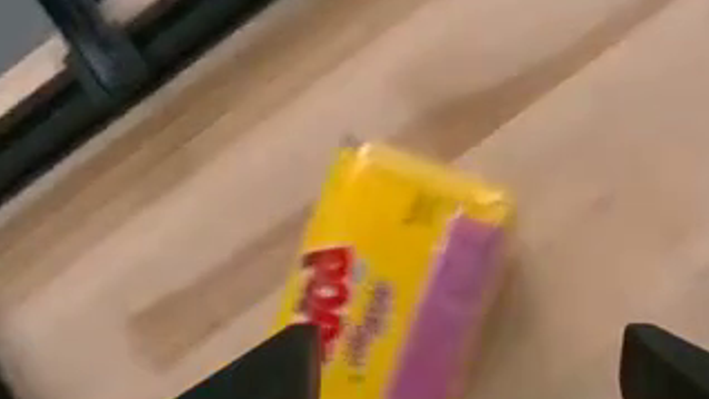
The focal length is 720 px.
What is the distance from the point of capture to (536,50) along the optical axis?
10.92 inches

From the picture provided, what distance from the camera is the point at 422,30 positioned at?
286 millimetres

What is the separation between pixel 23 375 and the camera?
29.4 cm

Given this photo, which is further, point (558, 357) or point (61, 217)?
point (61, 217)

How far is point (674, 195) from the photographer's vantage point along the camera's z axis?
10.21 inches

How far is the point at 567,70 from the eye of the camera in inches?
10.79

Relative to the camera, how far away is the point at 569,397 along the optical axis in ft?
0.839

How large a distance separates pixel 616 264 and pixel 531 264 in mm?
31

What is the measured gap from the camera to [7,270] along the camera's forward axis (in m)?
0.302

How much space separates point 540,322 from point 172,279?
14.3 cm

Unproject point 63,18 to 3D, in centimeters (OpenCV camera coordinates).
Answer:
(-10.6, -6.6, 27.8)

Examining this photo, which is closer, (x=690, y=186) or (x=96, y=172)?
(x=690, y=186)

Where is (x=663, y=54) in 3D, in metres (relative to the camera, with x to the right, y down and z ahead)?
(0.118, -0.055, 0.268)

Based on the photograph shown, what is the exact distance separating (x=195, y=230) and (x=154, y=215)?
0.018m

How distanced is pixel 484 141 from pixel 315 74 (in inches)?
2.84

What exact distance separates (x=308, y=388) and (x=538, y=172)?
0.195 m

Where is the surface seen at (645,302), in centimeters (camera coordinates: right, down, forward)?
(10.7, 3.8, 25.6)

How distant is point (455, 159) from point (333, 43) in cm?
6.8

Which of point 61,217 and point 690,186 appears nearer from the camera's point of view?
point 690,186

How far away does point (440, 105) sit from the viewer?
28.1 centimetres

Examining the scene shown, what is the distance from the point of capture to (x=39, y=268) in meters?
0.300
